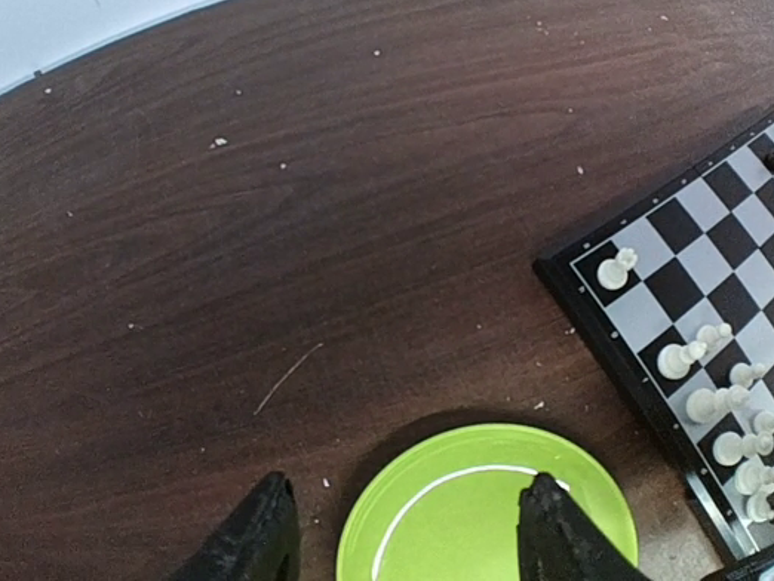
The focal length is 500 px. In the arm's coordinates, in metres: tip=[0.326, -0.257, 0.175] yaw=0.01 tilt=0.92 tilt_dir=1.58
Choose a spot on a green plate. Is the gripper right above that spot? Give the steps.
Green plate: at (435, 518)
Going straight down, the gripper lands at: (406, 492)
Offset right in the image ≈ 0.015 m
Offset up in the image ≈ -0.014 m
Image right, in the arm's axes = (cos(yaw), sin(yaw)) = (cos(0.01), sin(0.01)) = (1.000, 0.010)
Image up, in the arm's axes = (-sin(yaw), cos(yaw)) = (-0.010, 1.000)
Move = offset right * image right + offset up * image up = 0.015 * (1.000, 0.010) + (-0.014) * (-0.010, 1.000) = (0.015, -0.014) m
Target = tip + move = (0.326, -0.257) + (0.015, -0.014) = (0.341, -0.271) m
Length of the move = sqrt(0.015^2 + (-0.014)^2) = 0.021 m
Lined up (within 0.02 m)? 0.021 >= 0.02, so no
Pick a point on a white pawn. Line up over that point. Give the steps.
White pawn: at (616, 269)
Going straight down, the gripper lands at: (406, 492)
Offset right in the image ≈ 0.118 m
Offset up in the image ≈ 0.116 m
Image right, in the arm's axes = (cos(yaw), sin(yaw)) = (cos(0.01), sin(0.01)) = (1.000, 0.010)
Image up, in the arm's axes = (-sin(yaw), cos(yaw)) = (-0.010, 1.000)
Move = offset right * image right + offset up * image up = 0.118 * (1.000, 0.010) + 0.116 * (-0.010, 1.000) = (0.117, 0.117) m
Target = tip + move = (0.326, -0.257) + (0.117, 0.117) = (0.443, -0.140) m
Length of the move = sqrt(0.117^2 + 0.117^2) = 0.165 m
Lined up before the move (within 0.02 m)? 0.165 >= 0.02, so no
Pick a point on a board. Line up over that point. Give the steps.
Board: at (731, 251)
Going straight down, the gripper lands at: (406, 492)
Offset right in the image ≈ 0.210 m
Offset up in the image ≈ 0.130 m
Image right, in the arm's axes = (cos(yaw), sin(yaw)) = (cos(0.01), sin(0.01)) = (1.000, 0.010)
Image up, in the arm's axes = (-sin(yaw), cos(yaw)) = (-0.010, 1.000)
Move = offset right * image right + offset up * image up = 0.210 * (1.000, 0.010) + 0.130 * (-0.010, 1.000) = (0.209, 0.132) m
Target = tip + move = (0.326, -0.257) + (0.209, 0.132) = (0.535, -0.125) m
Length of the move = sqrt(0.209^2 + 0.132^2) = 0.247 m
Lined up before the move (within 0.02 m)? 0.247 >= 0.02, so no
